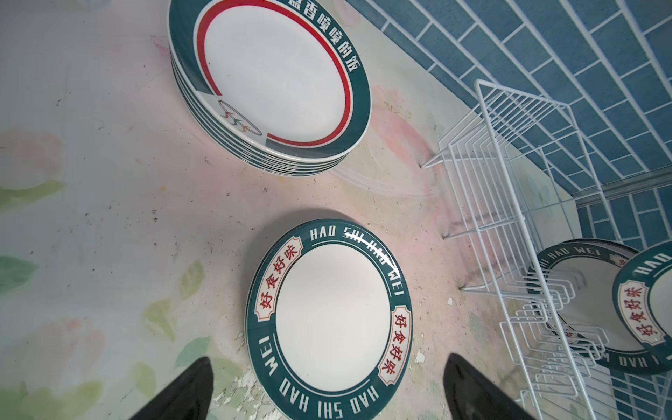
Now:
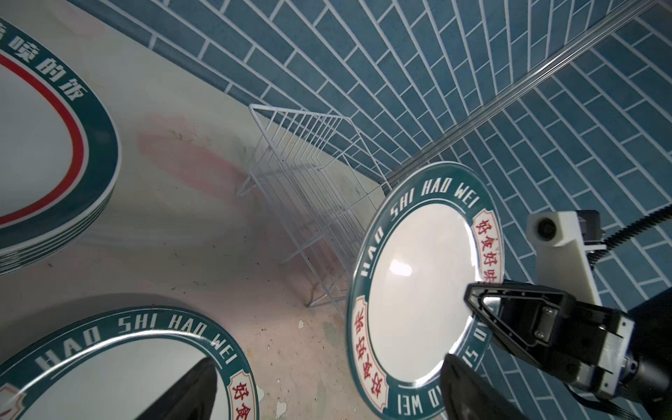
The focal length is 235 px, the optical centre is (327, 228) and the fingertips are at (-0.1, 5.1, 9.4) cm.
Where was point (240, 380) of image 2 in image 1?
[402, 313]
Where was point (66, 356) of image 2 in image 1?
[320, 236]
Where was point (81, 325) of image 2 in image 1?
[329, 221]
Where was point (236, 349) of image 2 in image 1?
[404, 288]
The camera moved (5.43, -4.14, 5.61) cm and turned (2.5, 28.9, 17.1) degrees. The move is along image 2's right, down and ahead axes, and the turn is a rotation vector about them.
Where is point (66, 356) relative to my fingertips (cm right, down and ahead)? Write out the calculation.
In image 1: (320, 236)
Lens distortion: small
Corrected for the turn = (320, 236) rotated by (-2.5, -28.9, -17.1) degrees = (195, 270)
Parallax in x = 195 - 66 = 129 px
Pixels from centre = 195 - 327 = -132 px
Depth = (focal length × move right - pixels from centre × move ahead) / parallax = (235 × 5.43 - (-132) × 5.61) / 129 = (1276.05 - (-740.52)) / 129 = 2016.57 / 129 = 15.6 cm
Right of the camera ≈ -17.4 cm
Down from the camera ≈ 7.8 cm
Offset = (right, down, depth) - fingertips = (-17.4, 7.8, 15.6) - (-0.1, 5.1, 9.4) = (-17.3, 2.7, 6.2) cm
Is that point where the fingertips would close? no
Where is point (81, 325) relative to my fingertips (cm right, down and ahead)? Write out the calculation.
In image 1: (329, 221)
Lens distortion: small
Corrected for the turn = (329, 221) rotated by (-2.5, -28.9, -17.1) degrees = (201, 250)
Parallax in x = 201 - 81 = 120 px
Pixels from centre = 201 - 327 = -126 px
Depth = (focal length × move right - pixels from centre × move ahead) / parallax = (235 × 5.43 - (-126) × 5.61) / 120 = (1276.05 - (-706.86)) / 120 = 1982.91 / 120 = 16.5 cm
Right of the camera ≈ -17.3 cm
Down from the camera ≈ 6.3 cm
Offset = (right, down, depth) - fingertips = (-17.3, 6.3, 16.5) - (-0.1, 5.1, 9.4) = (-17.2, 1.2, 7.1) cm
Is that point where the fingertips would close? no
